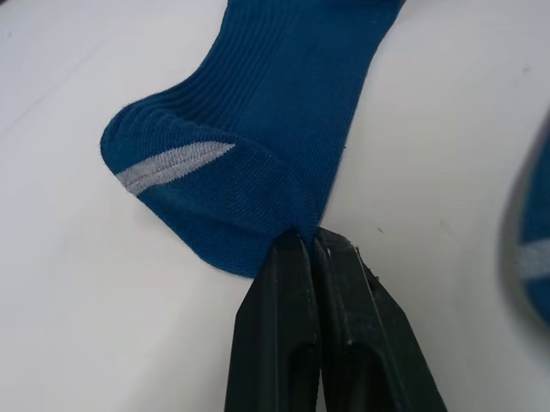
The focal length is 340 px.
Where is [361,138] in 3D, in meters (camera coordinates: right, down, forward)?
(0.030, -0.022, 0.117)

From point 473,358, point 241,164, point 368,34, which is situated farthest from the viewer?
point 368,34

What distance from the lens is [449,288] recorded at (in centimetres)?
8.7

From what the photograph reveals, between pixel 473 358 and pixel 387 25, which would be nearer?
pixel 473 358

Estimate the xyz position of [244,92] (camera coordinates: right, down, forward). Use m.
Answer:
(-0.011, -0.043, 0.131)

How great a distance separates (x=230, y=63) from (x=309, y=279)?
102 mm

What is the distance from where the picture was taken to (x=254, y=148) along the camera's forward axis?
102mm

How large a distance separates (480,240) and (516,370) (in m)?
0.032

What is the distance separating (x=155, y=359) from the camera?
9.9 centimetres

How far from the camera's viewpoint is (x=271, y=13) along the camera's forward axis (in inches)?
5.73

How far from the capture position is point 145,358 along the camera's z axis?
0.329 ft

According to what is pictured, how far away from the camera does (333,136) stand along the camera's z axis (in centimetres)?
11.4

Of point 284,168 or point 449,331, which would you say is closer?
point 449,331

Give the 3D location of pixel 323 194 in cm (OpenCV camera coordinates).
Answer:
(1.5, -0.3, 10.3)

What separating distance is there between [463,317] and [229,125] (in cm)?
9.2

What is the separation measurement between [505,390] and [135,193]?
107 millimetres

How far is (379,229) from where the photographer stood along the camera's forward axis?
99mm

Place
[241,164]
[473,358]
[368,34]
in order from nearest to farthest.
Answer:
[473,358], [241,164], [368,34]

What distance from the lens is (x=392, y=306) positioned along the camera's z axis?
0.215 feet

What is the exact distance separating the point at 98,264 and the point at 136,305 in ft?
0.086

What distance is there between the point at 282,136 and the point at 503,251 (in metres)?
0.073

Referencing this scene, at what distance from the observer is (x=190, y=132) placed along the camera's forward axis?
9.8 centimetres
